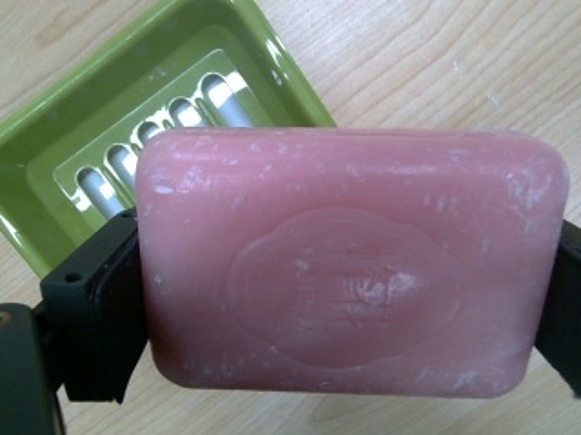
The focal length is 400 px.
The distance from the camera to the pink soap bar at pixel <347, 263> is 6.5 centimeters.
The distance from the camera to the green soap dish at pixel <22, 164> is 16.2 centimeters.
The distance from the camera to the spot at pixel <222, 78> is 16.8 centimeters.
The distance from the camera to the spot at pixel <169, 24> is 14.4 centimeters.
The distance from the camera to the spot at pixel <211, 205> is 6.3 centimeters.
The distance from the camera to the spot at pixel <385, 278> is 6.6 centimeters.
